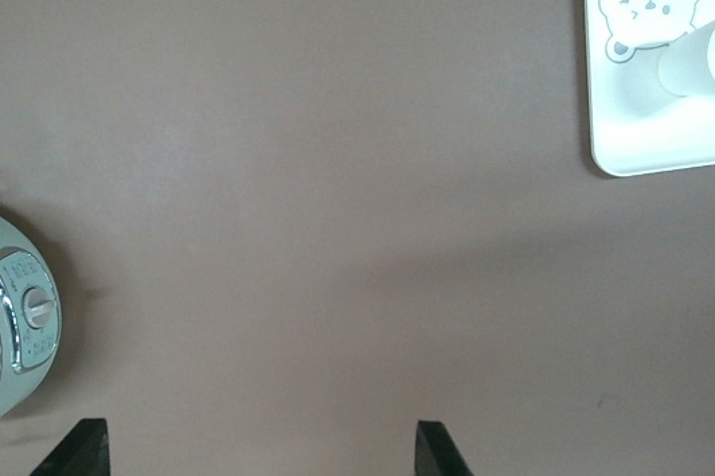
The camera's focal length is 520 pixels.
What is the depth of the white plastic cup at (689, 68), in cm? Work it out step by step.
Physical span ≈ 5.7 cm
Opposite edges: (689, 34), (689, 94)
Apparent span = 94 - 34 = 60 px
Depth = focal length * physical span / apparent span = 520 * 5.7 / 60 = 49.4 cm
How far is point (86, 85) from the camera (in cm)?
55.1
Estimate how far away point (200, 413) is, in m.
0.607
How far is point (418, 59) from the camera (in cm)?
54.0
